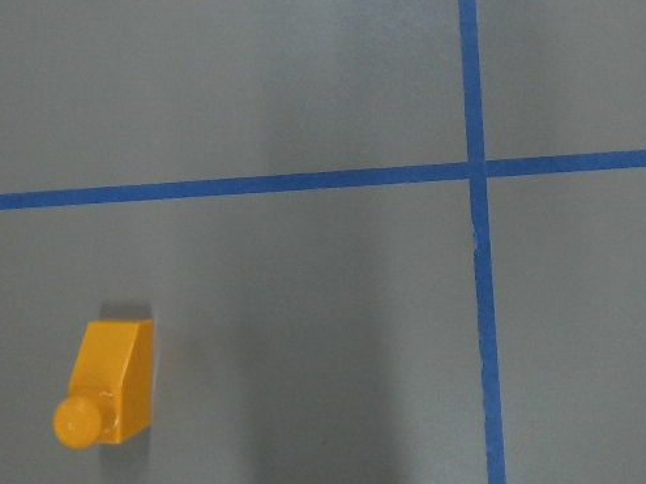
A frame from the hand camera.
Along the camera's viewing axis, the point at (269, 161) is 36.0 cm out.
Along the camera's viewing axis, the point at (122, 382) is 34.0 cm out.
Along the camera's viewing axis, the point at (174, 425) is 37.1 cm out.
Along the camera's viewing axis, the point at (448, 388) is 34.3 cm out.
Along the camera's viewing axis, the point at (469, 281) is 34.1 cm out.
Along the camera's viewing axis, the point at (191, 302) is 36.9 cm out.
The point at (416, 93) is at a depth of 34.6 cm.
